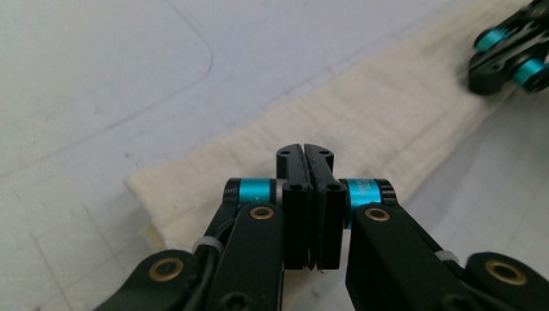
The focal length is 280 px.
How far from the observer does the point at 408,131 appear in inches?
6.48

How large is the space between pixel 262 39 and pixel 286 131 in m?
0.077

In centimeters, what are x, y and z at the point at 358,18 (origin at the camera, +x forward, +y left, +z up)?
(22.4, -6.7, 11.0)

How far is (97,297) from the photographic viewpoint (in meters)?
0.103

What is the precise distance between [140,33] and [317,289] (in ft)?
0.570

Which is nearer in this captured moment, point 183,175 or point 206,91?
point 183,175

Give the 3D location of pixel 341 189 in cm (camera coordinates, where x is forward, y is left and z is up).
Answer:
(7.9, -1.9, -1.0)

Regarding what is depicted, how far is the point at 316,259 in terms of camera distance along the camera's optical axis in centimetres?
8.4

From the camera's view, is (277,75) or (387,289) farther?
(277,75)

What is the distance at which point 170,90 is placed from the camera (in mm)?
155

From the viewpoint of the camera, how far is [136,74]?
0.510 ft

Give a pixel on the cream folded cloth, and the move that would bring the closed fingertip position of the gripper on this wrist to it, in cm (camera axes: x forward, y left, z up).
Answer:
[389,110], offset (5.7, -6.0, 3.5)

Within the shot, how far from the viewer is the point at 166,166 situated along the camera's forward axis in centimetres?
13.3

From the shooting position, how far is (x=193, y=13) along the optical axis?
18.8 cm

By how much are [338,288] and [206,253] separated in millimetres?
81

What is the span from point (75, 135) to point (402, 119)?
0.573 ft

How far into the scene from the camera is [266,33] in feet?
0.634

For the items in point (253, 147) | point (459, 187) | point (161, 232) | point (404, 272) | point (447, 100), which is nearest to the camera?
point (404, 272)
